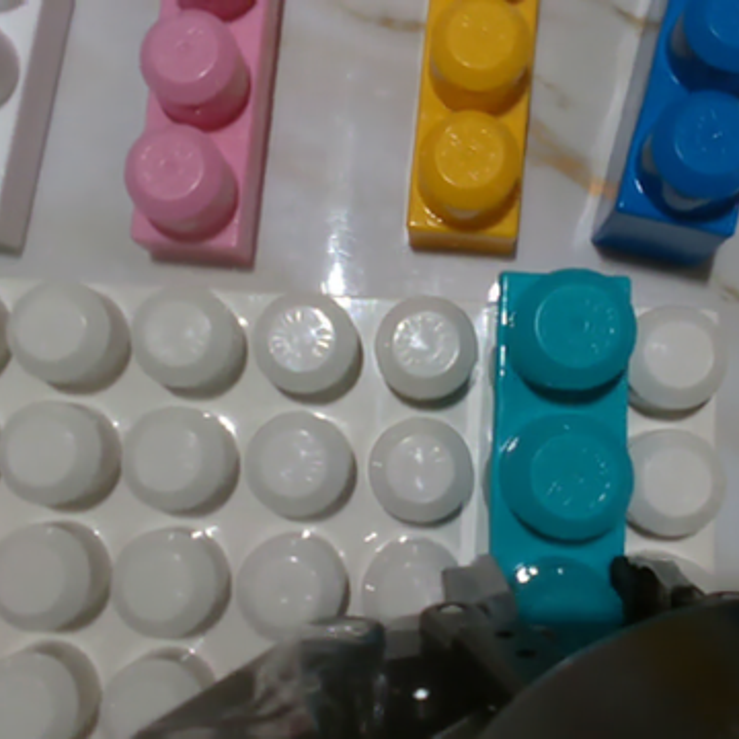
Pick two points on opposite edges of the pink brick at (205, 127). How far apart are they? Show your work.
Physical size ≈ 3.3 cm
Edges: (147, 121), (265, 135)
Size in the image = √((265 - 147)² + (135 - 121)²) = 119 px
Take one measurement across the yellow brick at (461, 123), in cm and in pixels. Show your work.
Physical size ≈ 3.1 cm
Edges: (418, 119), (526, 129)
Size in the image = √((526 - 418)² + (129 - 119)²) = 108 px
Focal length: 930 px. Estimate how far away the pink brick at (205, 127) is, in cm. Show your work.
Distance from the camera = focal length · physical size / size in the image = 930 · 3.3 / 119 = 25.8 cm
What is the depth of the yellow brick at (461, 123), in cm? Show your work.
Distance from the camera = focal length · physical size / size in the image = 930 · 3.1 / 108 = 26.7 cm
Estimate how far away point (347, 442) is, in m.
0.25
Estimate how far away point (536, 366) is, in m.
0.20
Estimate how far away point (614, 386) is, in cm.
21.2
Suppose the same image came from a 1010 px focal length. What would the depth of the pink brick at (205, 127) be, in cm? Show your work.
Distance from the camera = focal length · physical size / size in the image = 1010 · 3.3 / 119 = 28.0 cm
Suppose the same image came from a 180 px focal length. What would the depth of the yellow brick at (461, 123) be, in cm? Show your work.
Distance from the camera = focal length · physical size / size in the image = 180 · 3.1 / 108 = 5.2 cm
